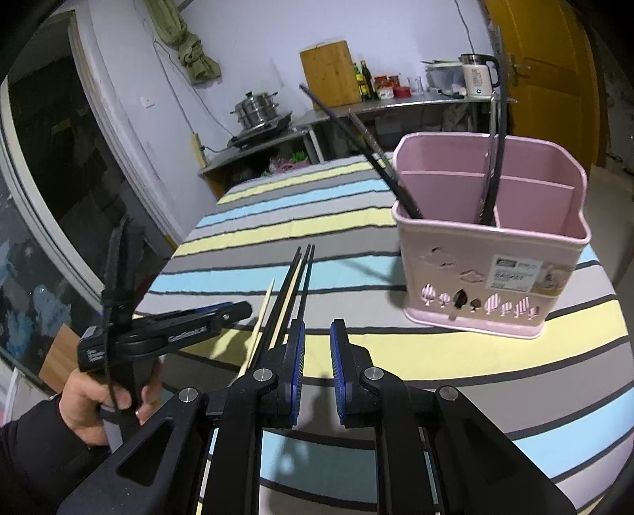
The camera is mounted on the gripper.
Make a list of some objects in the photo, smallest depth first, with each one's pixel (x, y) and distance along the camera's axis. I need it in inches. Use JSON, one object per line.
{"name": "black chopstick", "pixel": [403, 196], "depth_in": 6.3}
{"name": "black chopstick", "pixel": [263, 346], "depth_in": 9.6}
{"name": "light wooden chopstick", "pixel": [251, 345], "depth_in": 9.9}
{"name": "black chopstick", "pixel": [286, 316], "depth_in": 10.4}
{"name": "dark glass bottle", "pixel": [367, 75], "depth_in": 43.9}
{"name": "wooden cutting board", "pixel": [329, 74], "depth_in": 45.4}
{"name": "silver steamer pot", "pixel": [256, 109], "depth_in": 45.7}

